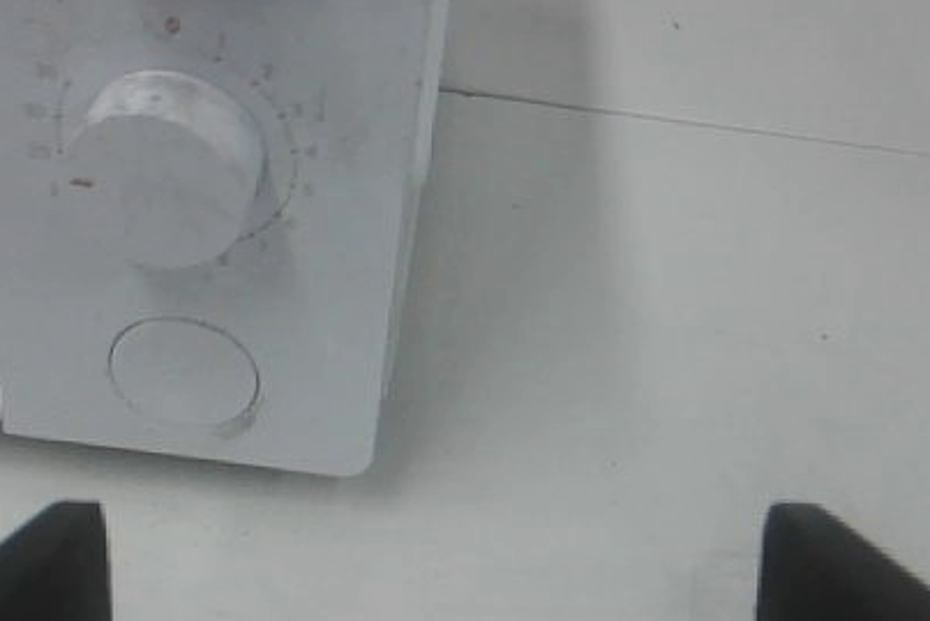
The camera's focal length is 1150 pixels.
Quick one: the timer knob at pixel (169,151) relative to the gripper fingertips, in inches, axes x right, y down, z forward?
[-2.0, -2.2, 3.8]
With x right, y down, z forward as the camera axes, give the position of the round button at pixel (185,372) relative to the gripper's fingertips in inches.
[-2.4, -0.4, 6.0]
